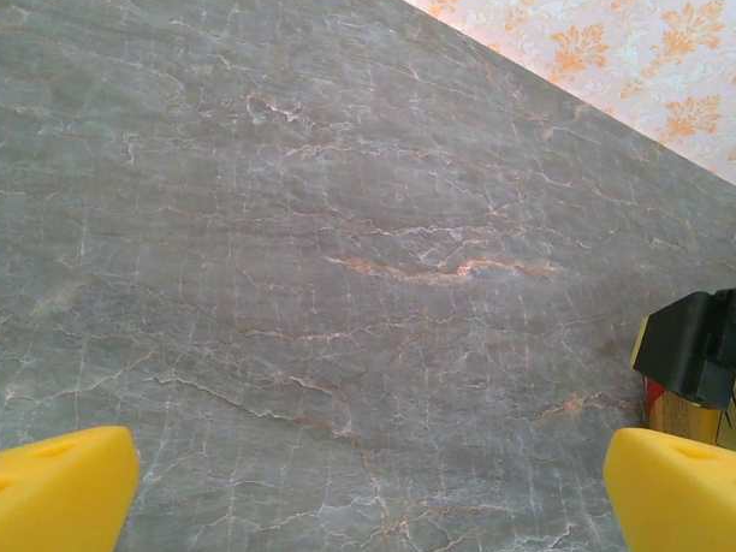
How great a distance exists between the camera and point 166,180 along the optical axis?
27.6 centimetres

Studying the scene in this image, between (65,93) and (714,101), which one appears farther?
(714,101)

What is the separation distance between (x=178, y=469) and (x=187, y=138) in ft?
0.638

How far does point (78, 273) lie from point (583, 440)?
1.007 feet

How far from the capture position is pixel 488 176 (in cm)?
38.3

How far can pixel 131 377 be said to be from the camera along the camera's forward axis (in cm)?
22.2

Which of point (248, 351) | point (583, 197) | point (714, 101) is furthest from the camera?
point (714, 101)

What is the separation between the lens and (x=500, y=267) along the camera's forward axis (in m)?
0.340

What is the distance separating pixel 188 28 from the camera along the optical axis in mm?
339

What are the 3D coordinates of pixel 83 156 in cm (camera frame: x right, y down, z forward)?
(-16.1, -6.7, 26.4)

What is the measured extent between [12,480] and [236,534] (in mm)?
163

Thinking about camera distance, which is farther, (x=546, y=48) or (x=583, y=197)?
(x=546, y=48)

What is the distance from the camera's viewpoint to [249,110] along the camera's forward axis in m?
0.324

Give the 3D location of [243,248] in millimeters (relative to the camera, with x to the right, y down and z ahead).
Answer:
(-72, -16, 274)

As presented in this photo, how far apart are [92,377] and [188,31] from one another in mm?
254

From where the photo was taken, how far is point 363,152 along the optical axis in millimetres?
345

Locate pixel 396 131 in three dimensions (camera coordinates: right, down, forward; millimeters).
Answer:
(22, -112, 367)

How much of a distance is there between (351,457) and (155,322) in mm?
121

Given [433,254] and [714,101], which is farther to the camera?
[714,101]

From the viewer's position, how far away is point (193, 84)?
1.040ft

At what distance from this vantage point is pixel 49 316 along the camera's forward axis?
22.1 cm

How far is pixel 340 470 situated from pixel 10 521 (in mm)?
190

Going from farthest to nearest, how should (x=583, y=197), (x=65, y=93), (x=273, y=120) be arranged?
(x=583, y=197) > (x=273, y=120) > (x=65, y=93)
